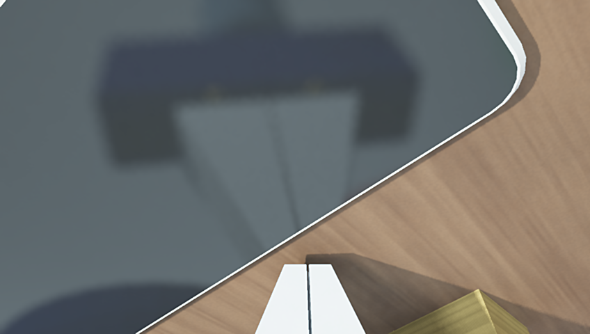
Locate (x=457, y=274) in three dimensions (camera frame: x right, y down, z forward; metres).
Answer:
(0.044, 0.029, 0.140)

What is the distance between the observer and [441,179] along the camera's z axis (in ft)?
0.373

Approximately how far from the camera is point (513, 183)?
11.7 centimetres

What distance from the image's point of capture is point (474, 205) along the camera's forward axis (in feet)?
0.396

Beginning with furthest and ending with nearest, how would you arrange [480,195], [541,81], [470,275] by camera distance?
[470,275] > [480,195] > [541,81]

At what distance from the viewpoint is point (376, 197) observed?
0.380 ft

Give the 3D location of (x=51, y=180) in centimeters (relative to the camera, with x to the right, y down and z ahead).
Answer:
(-4.4, 0.2, 9.3)

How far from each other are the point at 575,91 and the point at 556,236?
0.155ft

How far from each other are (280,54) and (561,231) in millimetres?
93

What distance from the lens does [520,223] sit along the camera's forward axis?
0.127 metres

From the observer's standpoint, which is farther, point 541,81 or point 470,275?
point 470,275

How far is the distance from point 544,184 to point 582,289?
0.053 meters

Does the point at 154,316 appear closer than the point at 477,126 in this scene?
No

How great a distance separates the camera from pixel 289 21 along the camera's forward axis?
0.076 metres

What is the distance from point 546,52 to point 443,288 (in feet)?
0.244

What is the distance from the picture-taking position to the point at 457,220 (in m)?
0.124

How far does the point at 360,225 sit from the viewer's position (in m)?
0.122
